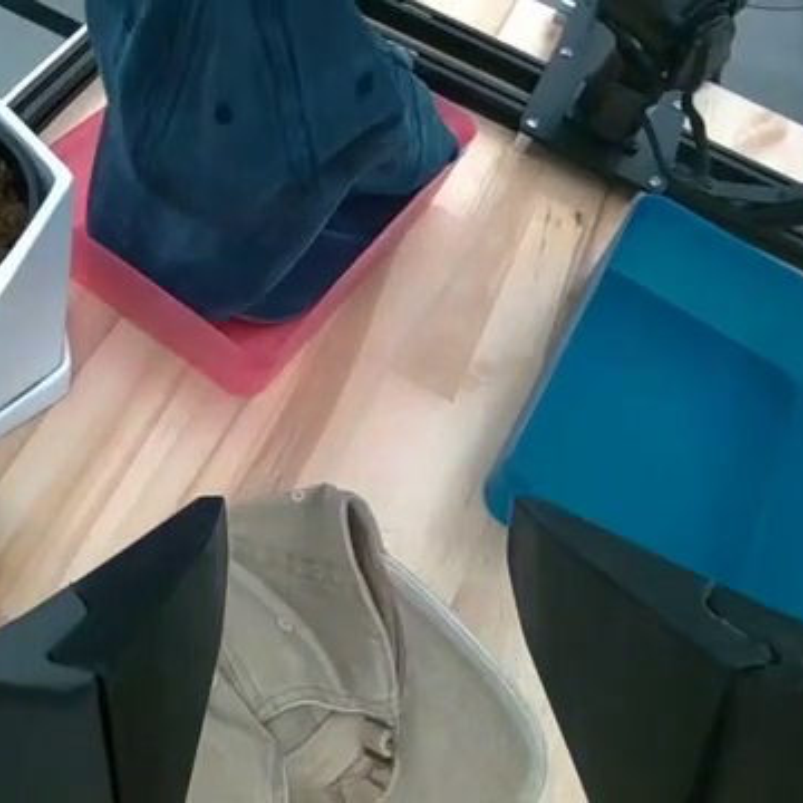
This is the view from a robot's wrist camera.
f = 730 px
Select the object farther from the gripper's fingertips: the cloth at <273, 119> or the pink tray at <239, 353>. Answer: The pink tray
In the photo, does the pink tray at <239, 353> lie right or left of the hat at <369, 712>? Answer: Left
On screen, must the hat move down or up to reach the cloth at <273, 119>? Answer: Up
